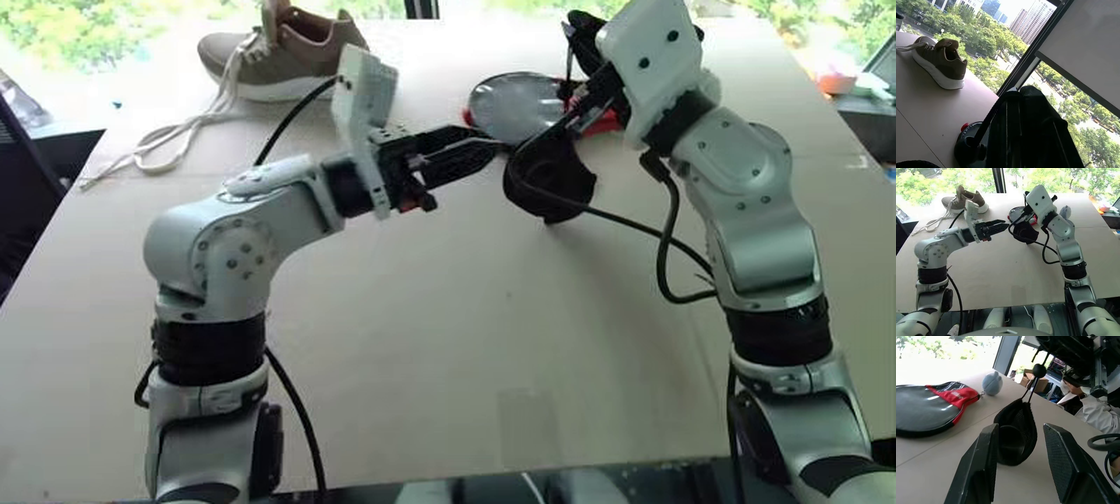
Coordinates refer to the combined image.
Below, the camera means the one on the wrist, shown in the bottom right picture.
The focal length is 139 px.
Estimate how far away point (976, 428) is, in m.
0.35
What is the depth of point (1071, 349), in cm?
14.7
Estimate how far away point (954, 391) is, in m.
0.40
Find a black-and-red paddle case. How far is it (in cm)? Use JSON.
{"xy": [928, 408], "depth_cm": 32.2}
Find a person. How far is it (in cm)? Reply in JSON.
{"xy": [1095, 409], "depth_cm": 73.6}
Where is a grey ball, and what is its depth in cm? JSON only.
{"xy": [992, 383], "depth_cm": 47.1}
